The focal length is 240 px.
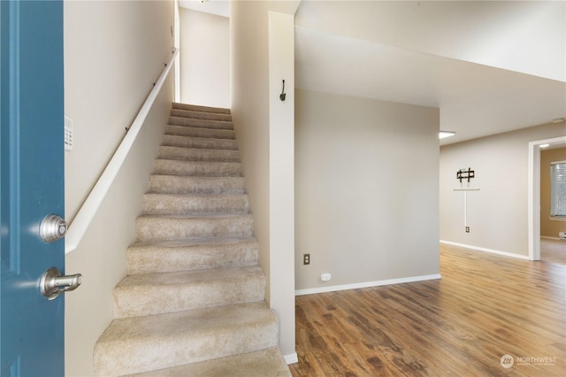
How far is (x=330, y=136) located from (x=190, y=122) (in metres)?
1.89

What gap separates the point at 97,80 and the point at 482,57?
2.94m

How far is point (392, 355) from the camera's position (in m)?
1.72

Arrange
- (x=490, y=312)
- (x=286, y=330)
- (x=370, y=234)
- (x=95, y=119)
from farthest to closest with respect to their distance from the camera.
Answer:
1. (x=370, y=234)
2. (x=490, y=312)
3. (x=286, y=330)
4. (x=95, y=119)

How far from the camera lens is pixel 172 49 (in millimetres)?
3318

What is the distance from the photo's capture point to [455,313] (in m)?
2.30

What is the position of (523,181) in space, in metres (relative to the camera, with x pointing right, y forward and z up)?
(4.27, 4.21, 0.12)

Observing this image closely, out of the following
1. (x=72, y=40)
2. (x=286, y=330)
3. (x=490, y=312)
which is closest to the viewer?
(x=72, y=40)

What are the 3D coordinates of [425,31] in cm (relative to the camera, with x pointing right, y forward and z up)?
(119, 198, 131)

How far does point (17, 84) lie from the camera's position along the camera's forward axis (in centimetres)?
48

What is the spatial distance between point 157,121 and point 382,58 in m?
2.27

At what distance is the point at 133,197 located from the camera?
5.47ft

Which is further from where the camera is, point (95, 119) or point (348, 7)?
point (348, 7)

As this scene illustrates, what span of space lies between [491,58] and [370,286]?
2.67 metres

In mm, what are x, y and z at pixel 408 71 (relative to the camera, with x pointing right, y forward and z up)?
(1233, 2342, 1155)

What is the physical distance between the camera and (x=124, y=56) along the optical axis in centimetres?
150

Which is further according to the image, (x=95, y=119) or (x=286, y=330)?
(x=286, y=330)

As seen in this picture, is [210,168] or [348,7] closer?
[348,7]

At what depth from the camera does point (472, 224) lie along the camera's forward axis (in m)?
4.93

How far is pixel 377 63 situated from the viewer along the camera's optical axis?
2.22 m

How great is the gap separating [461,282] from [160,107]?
4.27m

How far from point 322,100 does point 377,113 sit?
789mm

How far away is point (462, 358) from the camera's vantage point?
1.69 metres
